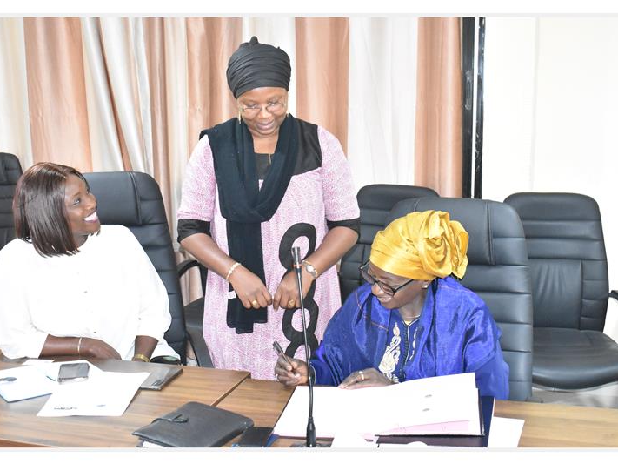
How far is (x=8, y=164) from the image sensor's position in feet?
11.3

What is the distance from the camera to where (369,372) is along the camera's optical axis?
1.60 metres

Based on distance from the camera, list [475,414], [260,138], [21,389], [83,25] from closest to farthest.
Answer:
[475,414], [21,389], [260,138], [83,25]

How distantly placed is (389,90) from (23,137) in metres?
2.05

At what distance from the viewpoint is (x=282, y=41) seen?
3147 millimetres

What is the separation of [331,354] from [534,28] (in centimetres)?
186

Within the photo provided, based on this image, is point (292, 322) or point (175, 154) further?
point (175, 154)

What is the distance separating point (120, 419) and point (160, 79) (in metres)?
2.26

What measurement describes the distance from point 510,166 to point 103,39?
6.97 feet

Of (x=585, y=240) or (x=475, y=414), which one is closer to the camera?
(x=475, y=414)

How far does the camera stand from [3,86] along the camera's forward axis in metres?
3.58

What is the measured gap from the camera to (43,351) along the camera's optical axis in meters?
1.92

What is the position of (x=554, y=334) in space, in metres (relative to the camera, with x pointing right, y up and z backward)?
(1.01, -0.42, -2.70)

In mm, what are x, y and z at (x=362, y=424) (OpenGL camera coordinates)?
(113, -409, -1397)

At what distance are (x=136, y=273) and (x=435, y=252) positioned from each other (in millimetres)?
1034

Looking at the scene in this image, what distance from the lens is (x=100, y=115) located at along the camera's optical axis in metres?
3.51

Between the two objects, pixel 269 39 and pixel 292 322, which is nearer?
pixel 292 322

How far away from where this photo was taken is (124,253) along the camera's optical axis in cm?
214

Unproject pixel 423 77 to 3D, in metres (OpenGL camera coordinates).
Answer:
(0.54, 0.73, -3.10)

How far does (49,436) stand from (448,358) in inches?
38.1

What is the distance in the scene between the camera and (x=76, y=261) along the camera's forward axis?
2.06 meters

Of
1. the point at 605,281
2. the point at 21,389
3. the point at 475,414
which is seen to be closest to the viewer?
the point at 475,414

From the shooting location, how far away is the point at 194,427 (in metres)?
1.40
